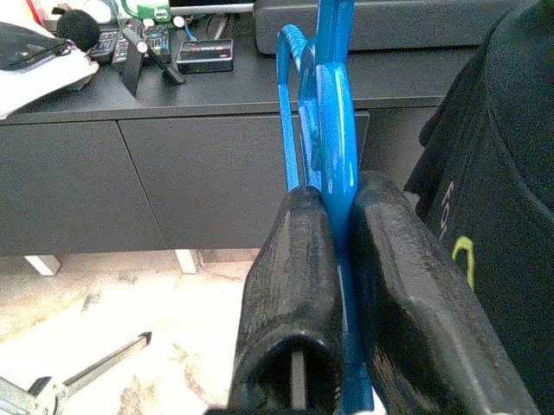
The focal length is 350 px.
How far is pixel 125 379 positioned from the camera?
0.813 m

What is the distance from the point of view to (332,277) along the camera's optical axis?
2.38 inches

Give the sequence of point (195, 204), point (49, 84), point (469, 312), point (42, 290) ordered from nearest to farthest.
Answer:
point (469, 312), point (49, 84), point (195, 204), point (42, 290)

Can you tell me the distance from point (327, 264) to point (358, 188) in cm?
2.5

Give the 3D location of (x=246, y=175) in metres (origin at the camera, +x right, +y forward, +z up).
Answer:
(-0.057, 0.656, 0.057)

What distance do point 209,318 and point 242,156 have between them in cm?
49.1

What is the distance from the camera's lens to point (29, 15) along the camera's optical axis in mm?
739

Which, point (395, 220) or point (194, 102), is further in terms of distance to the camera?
point (194, 102)

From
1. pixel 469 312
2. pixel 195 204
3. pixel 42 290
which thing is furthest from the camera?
pixel 42 290

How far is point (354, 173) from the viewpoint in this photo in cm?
7.9

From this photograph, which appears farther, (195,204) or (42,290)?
(42,290)

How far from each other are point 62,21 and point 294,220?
29.30 inches

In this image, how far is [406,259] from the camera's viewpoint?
60 mm

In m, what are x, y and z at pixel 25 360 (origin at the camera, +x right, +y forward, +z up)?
(-0.603, 0.846, -0.370)

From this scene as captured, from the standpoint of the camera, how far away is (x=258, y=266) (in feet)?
0.214

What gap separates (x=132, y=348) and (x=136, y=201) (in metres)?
0.378

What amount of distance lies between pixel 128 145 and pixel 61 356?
59.6 centimetres

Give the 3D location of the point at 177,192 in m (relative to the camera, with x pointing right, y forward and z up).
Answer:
(-0.195, 0.689, 0.027)

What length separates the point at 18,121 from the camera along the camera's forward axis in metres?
0.553

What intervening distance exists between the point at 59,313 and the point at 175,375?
0.372m

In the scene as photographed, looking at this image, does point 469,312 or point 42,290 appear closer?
point 469,312

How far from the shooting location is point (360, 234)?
0.239 feet

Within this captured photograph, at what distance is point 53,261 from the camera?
1011 millimetres
